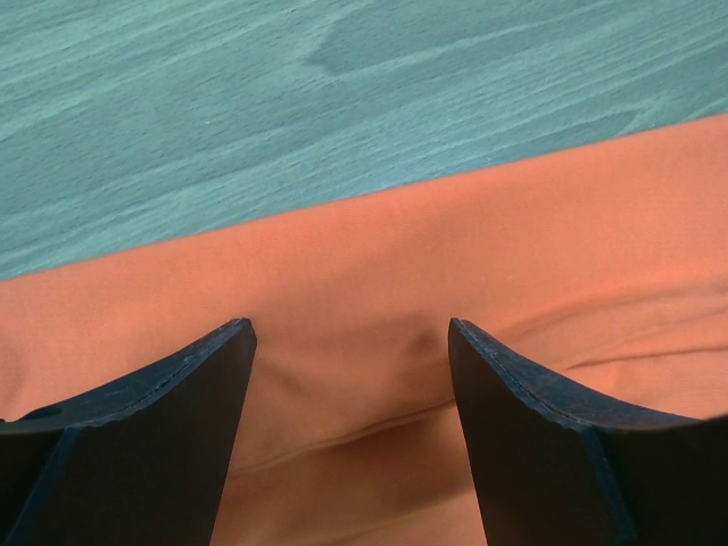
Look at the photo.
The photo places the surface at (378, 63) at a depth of 17.7cm.
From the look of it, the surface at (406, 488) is 15.6cm from the camera.
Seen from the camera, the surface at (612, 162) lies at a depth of 18.2cm.
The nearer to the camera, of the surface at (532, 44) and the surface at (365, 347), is the surface at (365, 347).
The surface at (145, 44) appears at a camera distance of 16.4cm.
